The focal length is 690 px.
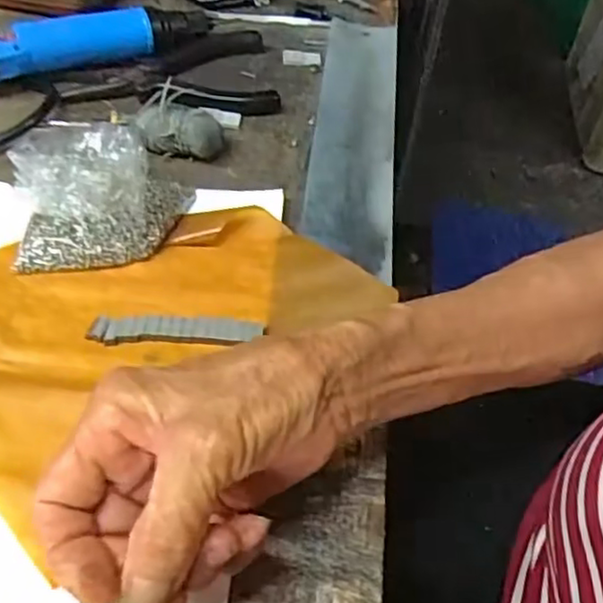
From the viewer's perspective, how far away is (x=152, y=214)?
375 mm

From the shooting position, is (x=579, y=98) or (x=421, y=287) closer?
(x=421, y=287)

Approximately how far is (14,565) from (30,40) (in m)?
0.351

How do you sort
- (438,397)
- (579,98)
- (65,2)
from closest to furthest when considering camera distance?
(438,397)
(65,2)
(579,98)

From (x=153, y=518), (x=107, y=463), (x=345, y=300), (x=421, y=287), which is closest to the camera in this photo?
(x=153, y=518)

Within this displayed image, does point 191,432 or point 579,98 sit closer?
point 191,432

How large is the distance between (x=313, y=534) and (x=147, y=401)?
98mm

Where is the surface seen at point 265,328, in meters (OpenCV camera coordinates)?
(-0.018, 0.013, 0.343)

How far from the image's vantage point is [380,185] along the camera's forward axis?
0.414 metres

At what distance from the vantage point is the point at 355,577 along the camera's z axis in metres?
0.271

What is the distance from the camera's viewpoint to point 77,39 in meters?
0.478

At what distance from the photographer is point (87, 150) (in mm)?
395

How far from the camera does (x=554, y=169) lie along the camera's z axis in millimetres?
1564

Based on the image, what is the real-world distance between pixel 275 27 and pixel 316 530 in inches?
16.39

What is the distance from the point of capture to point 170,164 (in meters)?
0.430

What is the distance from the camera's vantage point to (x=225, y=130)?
45.4 centimetres

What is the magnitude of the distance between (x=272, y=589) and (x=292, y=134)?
29.1cm

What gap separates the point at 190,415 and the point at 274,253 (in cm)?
16.9

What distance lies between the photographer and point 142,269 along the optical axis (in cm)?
36.9

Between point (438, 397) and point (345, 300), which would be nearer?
point (438, 397)

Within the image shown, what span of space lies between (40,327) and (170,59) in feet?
0.805

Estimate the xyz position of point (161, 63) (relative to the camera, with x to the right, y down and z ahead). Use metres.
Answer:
(-0.101, -0.172, 0.488)

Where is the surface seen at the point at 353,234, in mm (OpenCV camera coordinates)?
(30, -38, 386)
